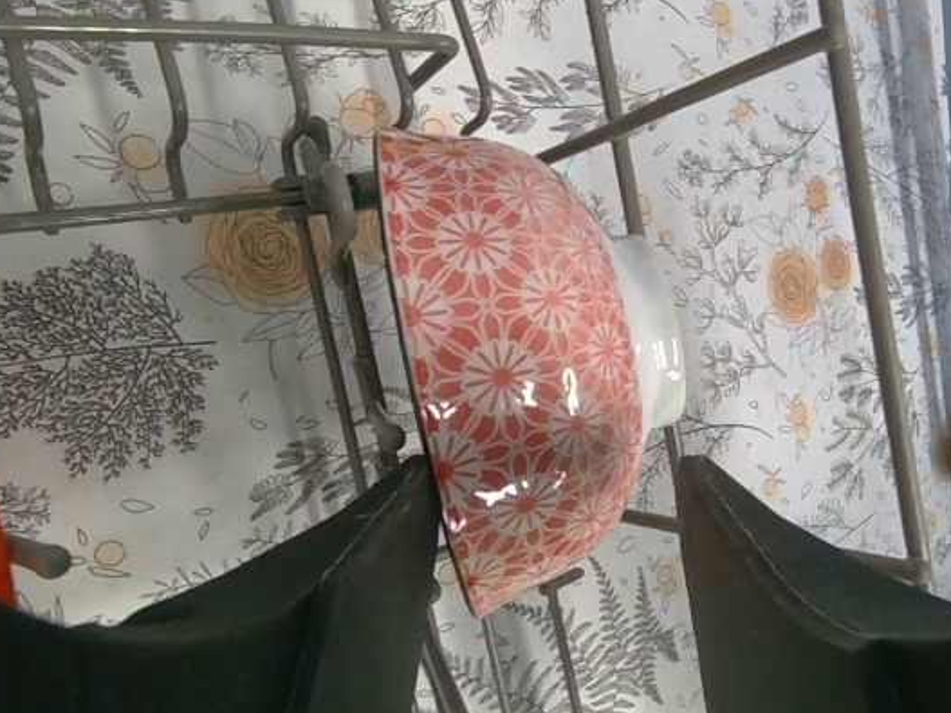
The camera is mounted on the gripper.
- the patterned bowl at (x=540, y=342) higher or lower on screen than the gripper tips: higher
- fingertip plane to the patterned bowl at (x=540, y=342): 0.01 m
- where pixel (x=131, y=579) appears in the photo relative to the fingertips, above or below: below
